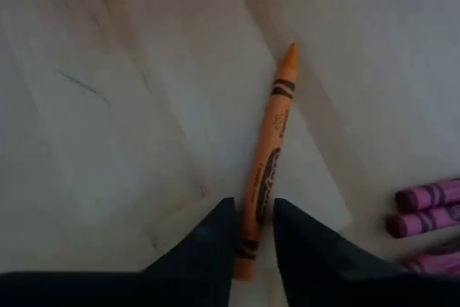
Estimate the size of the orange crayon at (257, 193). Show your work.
True span ≈ 8.9 cm
Edge pixels: (238, 279), (293, 43)
Span in the image = √((293 - 238)² + (279 - 43)²) = 242 px
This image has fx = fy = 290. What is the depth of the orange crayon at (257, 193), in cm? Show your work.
Distance = focal length × true span / span in the image = 290 × 8.9 / 242 = 10.7 cm
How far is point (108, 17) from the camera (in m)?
0.105
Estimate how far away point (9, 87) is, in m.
0.100
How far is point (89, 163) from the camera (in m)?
0.100
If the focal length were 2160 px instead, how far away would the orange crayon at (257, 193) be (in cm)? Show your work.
Distance = focal length × true span / span in the image = 2160 × 8.9 / 242 = 79.4 cm
